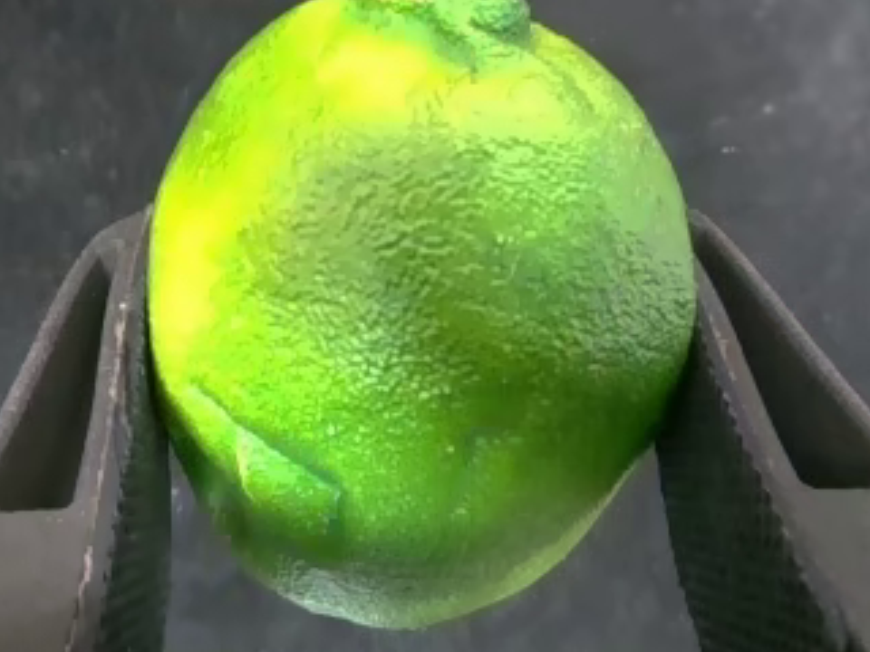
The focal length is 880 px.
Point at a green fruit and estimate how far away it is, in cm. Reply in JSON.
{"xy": [422, 281], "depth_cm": 7.2}
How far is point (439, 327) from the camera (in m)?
0.073
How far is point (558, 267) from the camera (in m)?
0.075
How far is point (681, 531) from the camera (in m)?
0.091
